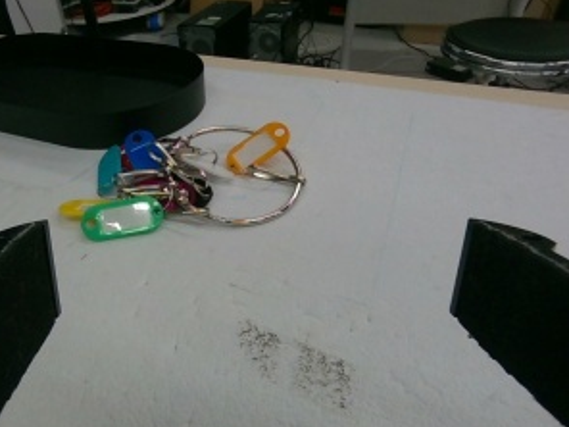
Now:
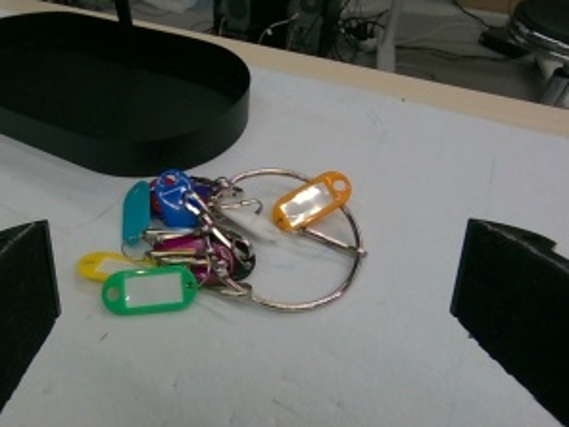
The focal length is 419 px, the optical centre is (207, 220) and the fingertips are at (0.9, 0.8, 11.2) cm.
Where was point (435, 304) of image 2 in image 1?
[365, 212]
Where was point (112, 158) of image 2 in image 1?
[88, 130]
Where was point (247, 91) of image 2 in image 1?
[201, 75]
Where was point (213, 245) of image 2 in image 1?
[175, 182]
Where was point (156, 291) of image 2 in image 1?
[128, 220]
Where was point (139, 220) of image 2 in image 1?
[111, 171]
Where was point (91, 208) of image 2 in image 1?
[69, 172]
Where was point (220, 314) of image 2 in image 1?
[183, 233]
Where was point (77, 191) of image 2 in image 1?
[57, 162]
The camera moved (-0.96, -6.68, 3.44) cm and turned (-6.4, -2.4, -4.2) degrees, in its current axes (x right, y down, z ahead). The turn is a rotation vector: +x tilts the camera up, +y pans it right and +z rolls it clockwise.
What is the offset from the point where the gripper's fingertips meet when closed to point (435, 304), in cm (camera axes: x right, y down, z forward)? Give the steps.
Match in image 1: (365, 212)
Lens distortion: small
Corrected for the turn = (365, 212) rotated by (6.4, 2.4, 4.2) degrees = (388, 177)
Parallax in y = 177 − 304 = -127 px
Pixels from centre = 177 − 220 = -43 px
Depth = (focal length × move down − pixels from centre × move ahead) / parallax = (419 × (-6.68) − (-43) × 3.44) / (-127) = (-2798.92 − (-147.92)) / (-127) = -2651 / (-127) = 20.9 cm
Right of the camera ≈ 11.5 cm
Down from the camera ≈ 4.3 cm
From the fingertips = (right, down, depth) − fingertips = (11.5, 4.3, 20.9) − (0.9, 0.8, 11.2) = (10.6, 3.5, 9.7) cm
Between the fingers? no
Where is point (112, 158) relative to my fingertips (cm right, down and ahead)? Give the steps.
Match in image 1: (88, 130)
Lens distortion: small
Corrected for the turn = (88, 130) rotated by (6.4, 2.4, 4.2) degrees = (112, 73)
Parallax in y = 73 − 158 = -85 px
Pixels from centre = 73 − 220 = -147 px
Depth = (focal length × move down − pixels from centre × move ahead) / parallax = (419 × (-6.68) − (-147) × 3.44) / (-85) = (-2798.92 − (-505.68)) / (-85) = -2293.24 / (-85) = 27.0 cm
Right of the camera = (x − centre x) × depth / focal length = (112 − 207) × 27.0 / 419 = -6.1 cm
Down from the camera = (y − centre y) × depth / focal length = (158 − 220) × 27.0 / 419 = -4.0 cm
From the fingertips = (right, down, depth) − fingertips = (-6.1, -4.0, 27.0) − (0.9, 0.8, 11.2) = (-7.0, -4.8, 15.8) cm
Between the fingers? no
